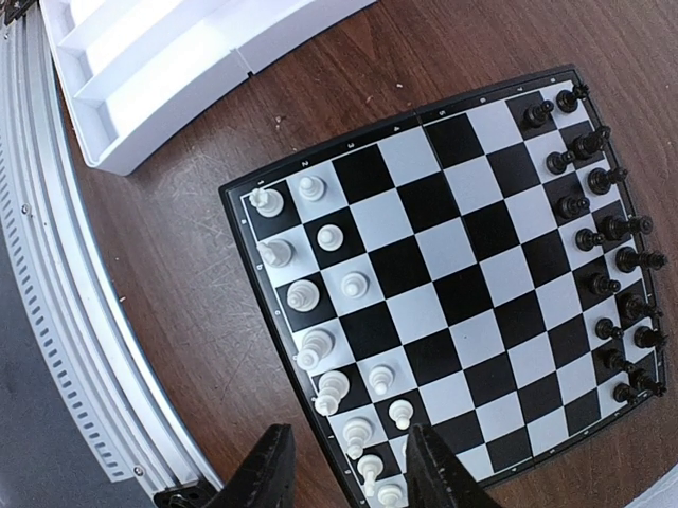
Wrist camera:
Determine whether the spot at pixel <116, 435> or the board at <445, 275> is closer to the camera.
The board at <445, 275>, I think.
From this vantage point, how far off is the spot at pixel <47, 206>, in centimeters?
26.0 cm from the camera.
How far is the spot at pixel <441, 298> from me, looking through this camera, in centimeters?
Somewhere near 22.0 cm.
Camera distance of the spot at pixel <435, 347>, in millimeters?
It's roughly 220 mm from the lens.
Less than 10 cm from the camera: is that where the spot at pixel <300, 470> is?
No
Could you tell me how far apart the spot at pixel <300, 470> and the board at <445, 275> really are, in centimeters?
I'd say 18.5 cm.
